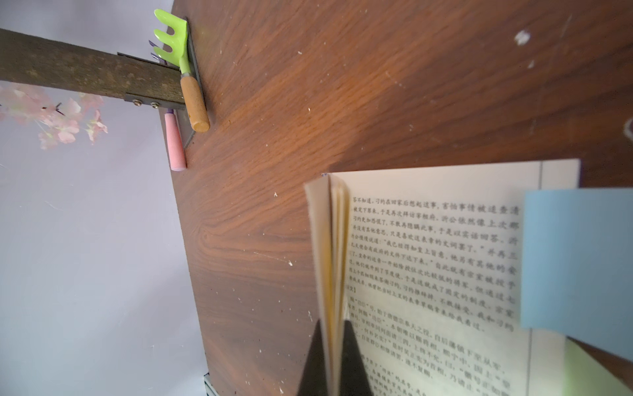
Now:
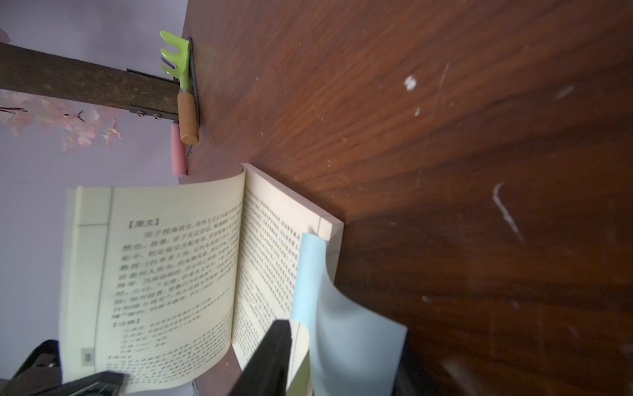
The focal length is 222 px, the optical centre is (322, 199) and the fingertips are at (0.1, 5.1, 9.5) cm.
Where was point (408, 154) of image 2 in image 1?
[519, 105]
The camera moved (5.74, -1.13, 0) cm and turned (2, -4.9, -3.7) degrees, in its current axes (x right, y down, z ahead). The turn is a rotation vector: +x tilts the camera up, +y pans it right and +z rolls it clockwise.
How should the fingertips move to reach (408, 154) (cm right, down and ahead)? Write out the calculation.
Same point in image 1: (519, 105)
Lens distortion: small
Corrected for the turn = (519, 105) rotated by (-2, 4.9, 3.7) degrees = (559, 121)
Disparity in x = 559 - 408 = 151 px
Pixels from centre = 559 - 322 = 237 px
Depth = (focal length * move right - pixels from centre * move ahead) / disparity = (222 * 5.74 - 237 * 0) / 151 = (1274.28 - 0) / 151 = 1274.28 / 151 = 8.4 cm
Right of the camera = (x - centre x) * depth / focal length = (408 - 322) * 8.4 / 222 = 3.3 cm
Down from the camera = (y - centre y) * depth / focal length = (154 - 199) * 8.4 / 222 = -1.7 cm
From the fingertips = (right, down, depth) - fingertips = (3.3, -1.7, 8.4) - (0.1, 5.1, 9.5) = (3.2, -6.8, -1.1) cm
Between the fingers? no
